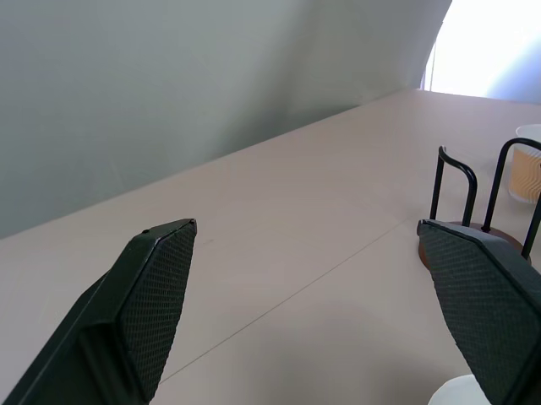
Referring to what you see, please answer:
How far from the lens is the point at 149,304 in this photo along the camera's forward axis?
6.8cm

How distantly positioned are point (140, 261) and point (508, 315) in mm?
74

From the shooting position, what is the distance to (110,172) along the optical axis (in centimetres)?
58.5

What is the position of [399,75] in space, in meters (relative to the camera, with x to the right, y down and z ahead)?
(0.342, -0.345, 0.869)

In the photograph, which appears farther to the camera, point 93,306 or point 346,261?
point 346,261

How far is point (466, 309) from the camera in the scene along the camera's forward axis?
0.078 meters

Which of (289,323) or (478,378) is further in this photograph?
(289,323)

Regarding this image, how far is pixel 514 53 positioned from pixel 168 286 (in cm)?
105.0

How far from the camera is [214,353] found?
28.3 centimetres

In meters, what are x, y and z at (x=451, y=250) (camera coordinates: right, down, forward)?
(0.047, 0.011, 0.085)

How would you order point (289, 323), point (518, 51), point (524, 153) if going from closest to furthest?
point (289, 323) < point (524, 153) < point (518, 51)

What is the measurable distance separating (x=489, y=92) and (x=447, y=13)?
24.0 centimetres

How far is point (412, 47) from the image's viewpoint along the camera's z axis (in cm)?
84.9

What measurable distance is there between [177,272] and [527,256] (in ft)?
1.118

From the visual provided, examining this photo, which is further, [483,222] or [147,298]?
[483,222]

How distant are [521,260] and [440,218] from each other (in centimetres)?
36.2

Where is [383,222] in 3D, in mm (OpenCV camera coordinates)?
(140, 21, 409)

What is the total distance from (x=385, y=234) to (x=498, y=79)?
2.461 ft

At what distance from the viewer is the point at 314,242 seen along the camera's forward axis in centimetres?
39.6

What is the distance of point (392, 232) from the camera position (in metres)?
0.392

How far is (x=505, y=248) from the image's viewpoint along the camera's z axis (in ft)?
0.238

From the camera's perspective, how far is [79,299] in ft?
0.210

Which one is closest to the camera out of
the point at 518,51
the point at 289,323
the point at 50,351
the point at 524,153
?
the point at 50,351
